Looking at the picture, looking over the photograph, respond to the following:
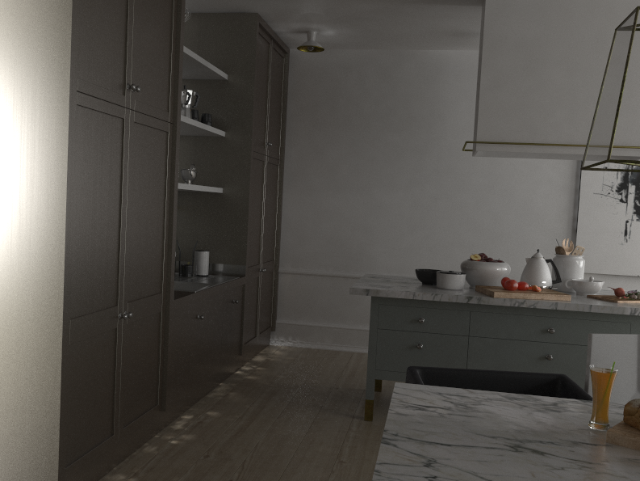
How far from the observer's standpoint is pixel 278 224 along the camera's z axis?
18.8ft

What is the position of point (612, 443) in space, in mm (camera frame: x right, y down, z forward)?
(726, 504, 1796)

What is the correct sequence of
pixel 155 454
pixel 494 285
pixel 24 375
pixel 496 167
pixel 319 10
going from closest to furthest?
pixel 24 375, pixel 155 454, pixel 494 285, pixel 319 10, pixel 496 167

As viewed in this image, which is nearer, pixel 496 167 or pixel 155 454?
pixel 155 454

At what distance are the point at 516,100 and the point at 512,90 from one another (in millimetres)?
56

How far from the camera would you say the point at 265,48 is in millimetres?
5042

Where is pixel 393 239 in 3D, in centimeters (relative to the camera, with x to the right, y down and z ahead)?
(58, -1, 564)

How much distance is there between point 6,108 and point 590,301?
2.84 metres

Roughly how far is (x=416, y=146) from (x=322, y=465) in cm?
307

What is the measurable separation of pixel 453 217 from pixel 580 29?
198 cm

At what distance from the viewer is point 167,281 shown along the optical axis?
11.1 ft

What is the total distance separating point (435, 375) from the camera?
2507 mm

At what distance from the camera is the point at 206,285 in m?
4.22

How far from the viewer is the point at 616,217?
5.33m

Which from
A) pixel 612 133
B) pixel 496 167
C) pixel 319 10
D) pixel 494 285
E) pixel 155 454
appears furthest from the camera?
pixel 496 167

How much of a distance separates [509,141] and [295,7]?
5.29 feet

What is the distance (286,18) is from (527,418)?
352 cm

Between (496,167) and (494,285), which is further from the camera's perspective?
(496,167)

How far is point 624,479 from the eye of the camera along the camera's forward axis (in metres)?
1.55

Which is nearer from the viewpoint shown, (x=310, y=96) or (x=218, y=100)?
(x=218, y=100)

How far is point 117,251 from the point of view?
285cm

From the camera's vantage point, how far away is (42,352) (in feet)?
7.90

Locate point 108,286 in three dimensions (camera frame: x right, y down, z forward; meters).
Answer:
(-0.83, 0.18, 2.79)
